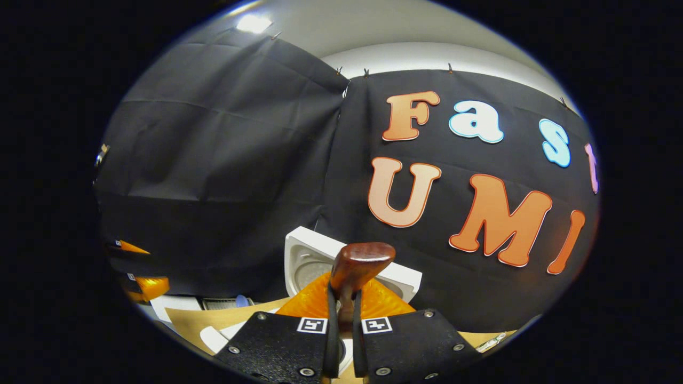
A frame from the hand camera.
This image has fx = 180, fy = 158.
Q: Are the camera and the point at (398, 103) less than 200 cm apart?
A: Yes.
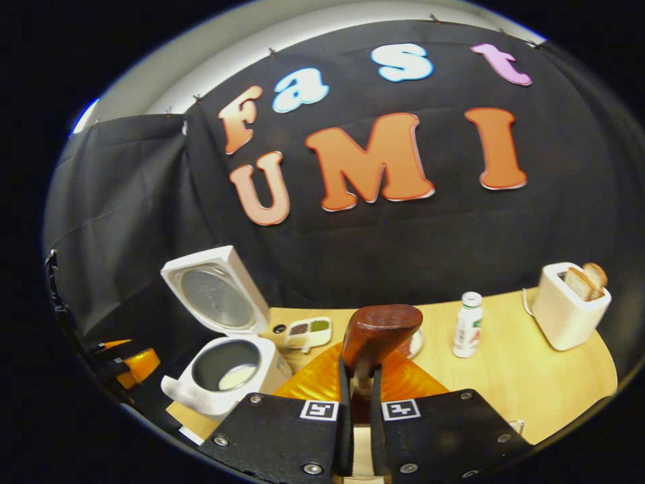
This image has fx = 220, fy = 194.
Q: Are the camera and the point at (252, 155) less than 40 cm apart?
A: No.
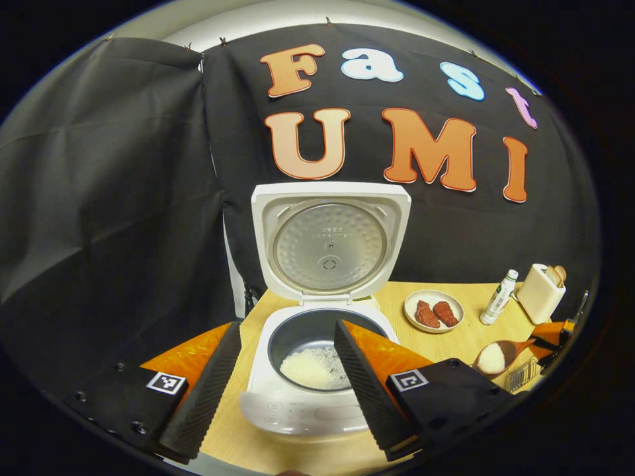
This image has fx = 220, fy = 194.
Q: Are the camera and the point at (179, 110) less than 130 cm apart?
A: Yes.
